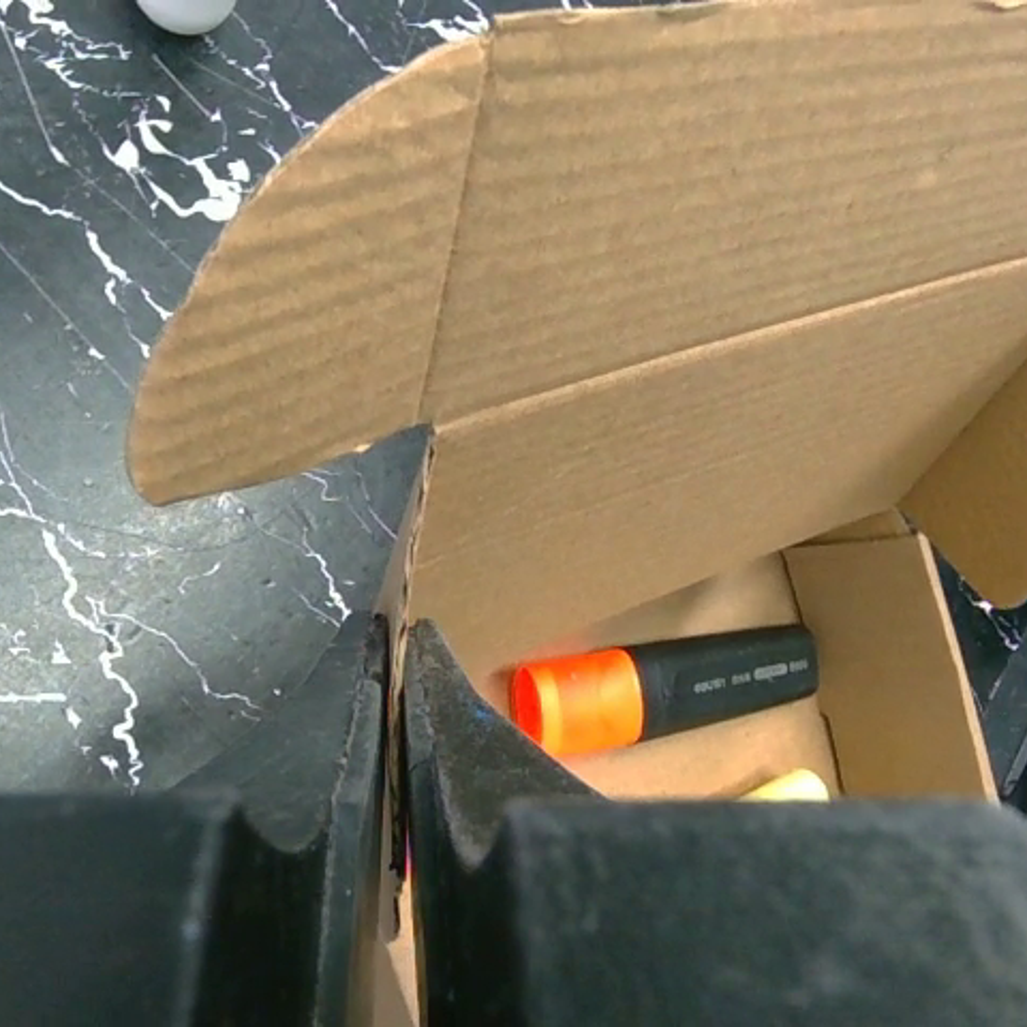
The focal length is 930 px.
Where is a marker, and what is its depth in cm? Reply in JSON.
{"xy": [598, 700], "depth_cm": 25.0}
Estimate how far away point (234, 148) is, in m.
0.29
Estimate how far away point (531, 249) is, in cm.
10.3
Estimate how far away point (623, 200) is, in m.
0.10
